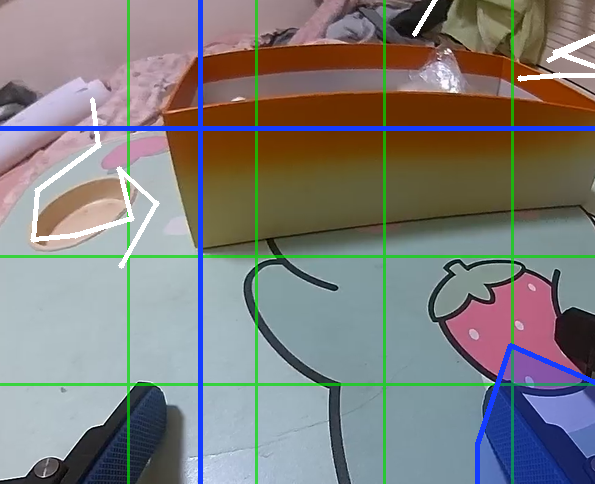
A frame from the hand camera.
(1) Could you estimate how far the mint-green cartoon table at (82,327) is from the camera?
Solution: That's 141 mm.
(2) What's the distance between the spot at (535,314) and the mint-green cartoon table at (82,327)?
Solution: Close to 193 mm.
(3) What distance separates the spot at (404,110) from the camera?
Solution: It's 140 mm away.
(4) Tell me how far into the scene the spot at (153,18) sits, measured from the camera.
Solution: That's 1099 mm.
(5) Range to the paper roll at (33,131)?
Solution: Looks like 837 mm.
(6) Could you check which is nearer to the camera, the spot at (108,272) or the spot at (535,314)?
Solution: Going with the spot at (535,314).
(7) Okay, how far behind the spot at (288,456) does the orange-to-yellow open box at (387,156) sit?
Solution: by 56 mm
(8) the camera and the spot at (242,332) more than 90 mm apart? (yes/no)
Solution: yes
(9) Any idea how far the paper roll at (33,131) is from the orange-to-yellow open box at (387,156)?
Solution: The distance is about 1076 mm.
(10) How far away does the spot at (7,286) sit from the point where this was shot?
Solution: It's about 165 mm away.
